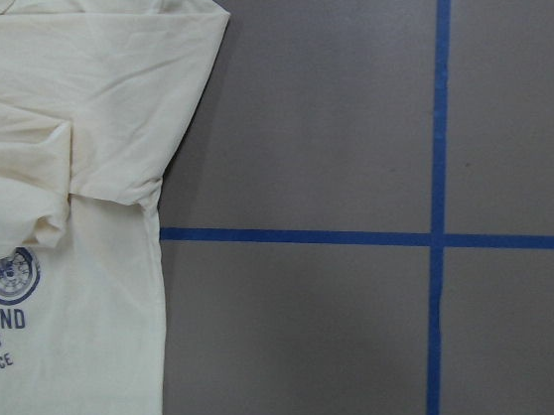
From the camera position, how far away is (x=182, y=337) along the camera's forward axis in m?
0.36

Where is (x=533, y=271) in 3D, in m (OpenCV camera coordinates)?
(0.190, 0.047, 0.340)

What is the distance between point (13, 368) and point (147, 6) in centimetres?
30.9

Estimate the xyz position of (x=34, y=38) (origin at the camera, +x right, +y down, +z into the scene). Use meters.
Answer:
(-0.193, -0.135, 0.364)

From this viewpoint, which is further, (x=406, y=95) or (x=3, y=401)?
(x=3, y=401)

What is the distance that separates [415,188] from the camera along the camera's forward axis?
34.5 centimetres

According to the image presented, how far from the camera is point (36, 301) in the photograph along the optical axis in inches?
14.60

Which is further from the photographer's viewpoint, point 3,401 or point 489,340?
point 3,401

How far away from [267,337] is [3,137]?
0.870 feet

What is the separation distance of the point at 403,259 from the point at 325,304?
69 millimetres

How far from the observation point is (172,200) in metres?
0.36

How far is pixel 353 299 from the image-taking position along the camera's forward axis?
1.154 feet

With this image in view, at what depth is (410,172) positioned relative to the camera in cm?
34.5

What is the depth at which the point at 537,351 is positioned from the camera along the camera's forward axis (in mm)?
341

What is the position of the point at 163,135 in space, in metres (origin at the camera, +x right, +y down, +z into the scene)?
(-0.086, -0.055, 0.348)

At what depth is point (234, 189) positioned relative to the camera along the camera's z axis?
0.36m

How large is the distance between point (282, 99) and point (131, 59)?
0.12 meters

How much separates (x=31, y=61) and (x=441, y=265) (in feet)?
1.18

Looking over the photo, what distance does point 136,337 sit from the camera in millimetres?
365

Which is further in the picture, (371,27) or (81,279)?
(81,279)
